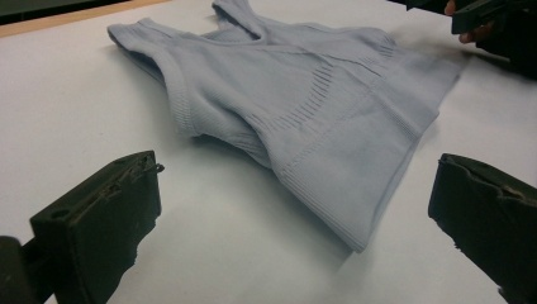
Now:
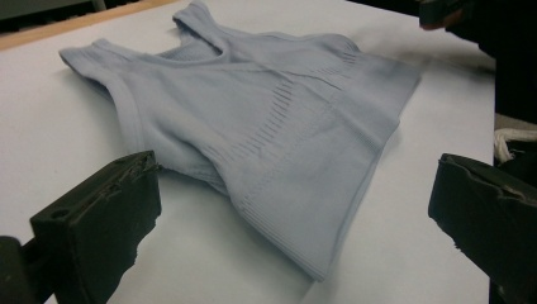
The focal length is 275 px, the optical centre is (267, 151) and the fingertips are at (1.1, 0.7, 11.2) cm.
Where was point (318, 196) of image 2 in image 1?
[357, 174]
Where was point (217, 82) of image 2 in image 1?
[257, 61]
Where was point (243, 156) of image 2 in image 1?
[285, 128]
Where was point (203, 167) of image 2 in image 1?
[244, 136]
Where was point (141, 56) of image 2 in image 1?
[183, 34]
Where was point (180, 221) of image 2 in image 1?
[219, 186]
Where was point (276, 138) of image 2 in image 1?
[316, 116]
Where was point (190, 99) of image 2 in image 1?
[232, 73]
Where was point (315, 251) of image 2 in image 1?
[355, 223]
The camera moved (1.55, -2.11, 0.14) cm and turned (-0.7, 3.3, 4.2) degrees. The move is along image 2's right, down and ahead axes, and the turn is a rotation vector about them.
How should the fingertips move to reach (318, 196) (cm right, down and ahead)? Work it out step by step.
In image 1: (357, 174)
Lens distortion: small
Without the rotation = (357, 174) rotated by (0.7, -3.3, -4.2) degrees = (341, 164)
Disparity in y = 164 - 196 = -32 px
Pixels from centre = 164 - 151 = 13 px
Depth = (focal length * move down - pixels from centre * move ahead) / disparity = (275 * (-2.11) - 13 * 0.14) / (-32) = (-580.25 - 1.82) / (-32) = -582.07 / (-32) = 18.2 cm
Right of the camera = (x - centre x) * depth / focal length = (318 - 267) * 18.2 / 275 = 3.4 cm
Down from the camera = (y - centre y) * depth / focal length = (196 - 151) * 18.2 / 275 = 3.0 cm
Offset = (right, down, depth) - fingertips = (3.4, 3.0, 18.2) - (1.1, 0.7, 11.2) = (2.3, 2.3, 7.0) cm
Between the fingers? no
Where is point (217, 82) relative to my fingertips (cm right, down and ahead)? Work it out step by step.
In image 1: (257, 61)
Lens distortion: small
Without the rotation = (257, 61) rotated by (0.7, -3.3, -4.2) degrees = (234, 58)
Disparity in y = 58 - 82 = -24 px
Pixels from centre = 58 - 151 = -93 px
Depth = (focal length * move down - pixels from centre * move ahead) / disparity = (275 * (-2.11) - (-93) * 0.14) / (-24) = (-580.25 - (-13.02)) / (-24) = -567.23 / (-24) = 23.6 cm
Right of the camera = (x - centre x) * depth / focal length = (217 - 267) * 23.6 / 275 = -4.3 cm
Down from the camera = (y - centre y) * depth / focal length = (82 - 151) * 23.6 / 275 = -5.9 cm
Offset = (right, down, depth) - fingertips = (-4.3, -5.9, 23.6) - (1.1, 0.7, 11.2) = (-5.4, -6.6, 12.4) cm
Between the fingers? no
